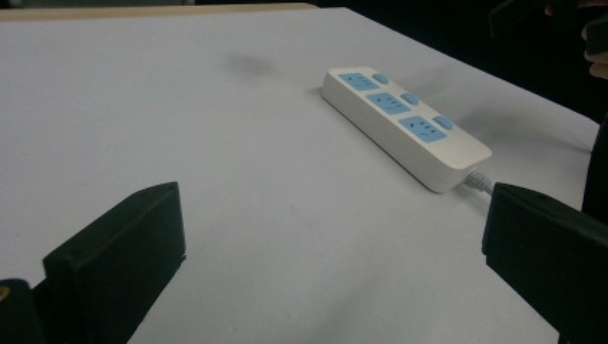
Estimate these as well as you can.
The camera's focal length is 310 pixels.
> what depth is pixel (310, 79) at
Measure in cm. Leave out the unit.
36.2
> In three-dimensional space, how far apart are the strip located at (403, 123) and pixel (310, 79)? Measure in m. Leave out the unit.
0.138
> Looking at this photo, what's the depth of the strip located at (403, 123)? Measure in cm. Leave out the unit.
27.0
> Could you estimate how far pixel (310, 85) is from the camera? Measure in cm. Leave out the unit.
35.0
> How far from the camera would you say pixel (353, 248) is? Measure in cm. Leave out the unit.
19.6
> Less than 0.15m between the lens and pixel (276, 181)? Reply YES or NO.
NO.
